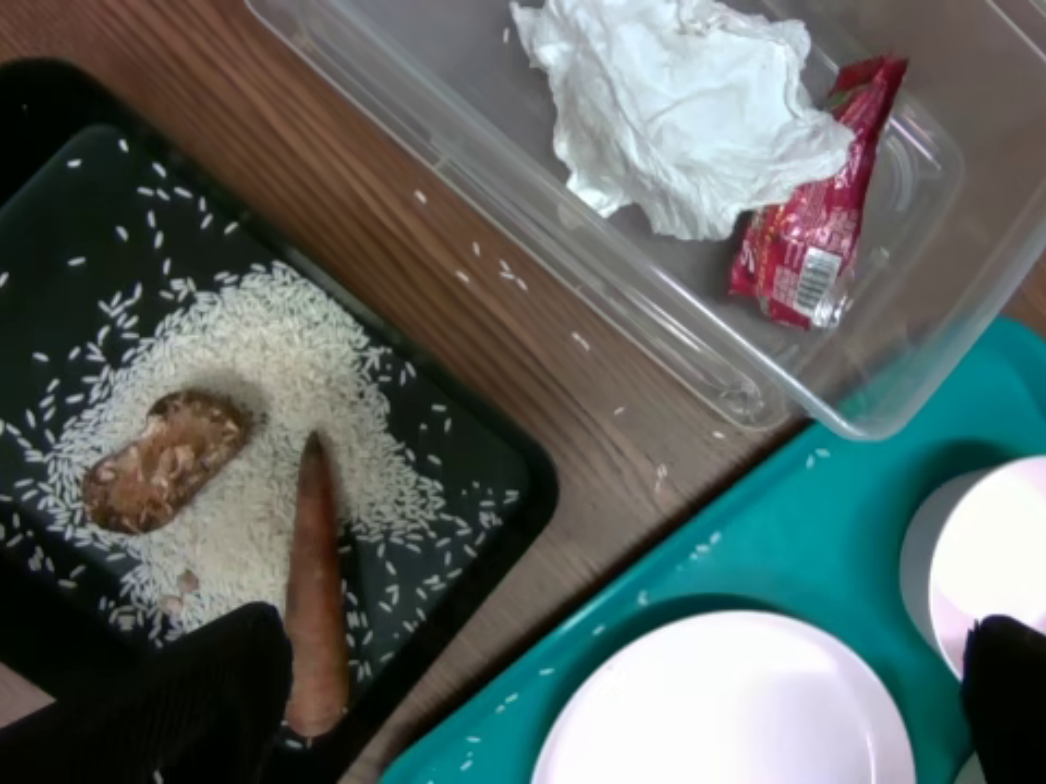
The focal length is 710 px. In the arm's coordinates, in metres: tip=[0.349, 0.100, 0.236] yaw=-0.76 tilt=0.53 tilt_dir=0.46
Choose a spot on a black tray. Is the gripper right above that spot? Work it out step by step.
Black tray: pixel (40, 118)
Going straight down, the gripper lands at: (524, 484)
Offset right in the picture ≈ -0.201 m
Offset up in the picture ≈ 0.151 m
Picture right, in the arm's axes = (cos(yaw), sin(yaw)) = (cos(-0.76), sin(-0.76)) = (0.725, -0.689)
Picture up, in the arm's axes = (-sin(yaw), cos(yaw)) = (0.689, 0.725)
Move = offset right × picture right + offset up × picture up = -0.201 × (0.725, -0.689) + 0.151 × (0.689, 0.725) = (-0.042, 0.248) m
New position = tip + move = (0.349, 0.100) + (-0.042, 0.248) = (0.307, 0.348) m
Length of the move = √((-0.042)² + 0.248²) = 0.252 m
Lined up (within 0.02 m)? 0.252 ≥ 0.02, so no
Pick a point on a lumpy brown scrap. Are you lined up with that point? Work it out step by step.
Lumpy brown scrap: pixel (144, 480)
Going straight down, the gripper lands at: (524, 484)
Offset right in the picture ≈ -0.152 m
Offset up in the picture ≈ 0.003 m
Picture right, in the arm's axes = (cos(yaw), sin(yaw)) = (cos(-0.76), sin(-0.76)) = (0.725, -0.689)
Picture up, in the arm's axes = (-sin(yaw), cos(yaw)) = (0.689, 0.725)
Move = offset right × picture right + offset up × picture up = -0.152 × (0.725, -0.689) + 0.003 × (0.689, 0.725) = (-0.108, 0.107) m
New position = tip + move = (0.349, 0.100) + (-0.108, 0.107) = (0.241, 0.207) m
Length of the move = √((-0.108)² + 0.107²) = 0.152 m
Lined up (within 0.02 m)? 0.152 ≥ 0.02, so no
